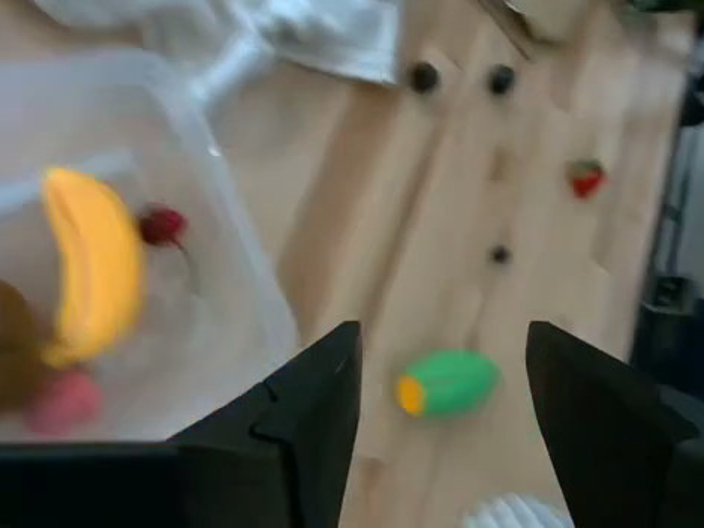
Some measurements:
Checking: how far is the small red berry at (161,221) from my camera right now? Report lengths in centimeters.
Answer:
About 26.6 centimeters
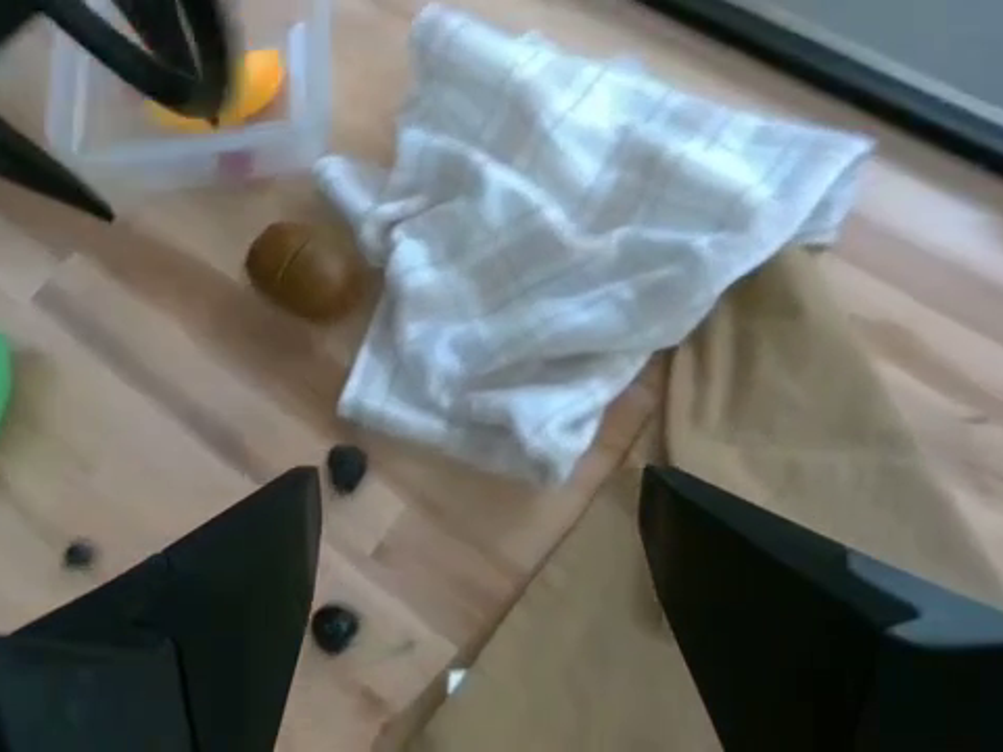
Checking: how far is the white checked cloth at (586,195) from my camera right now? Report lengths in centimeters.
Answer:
About 37.5 centimeters
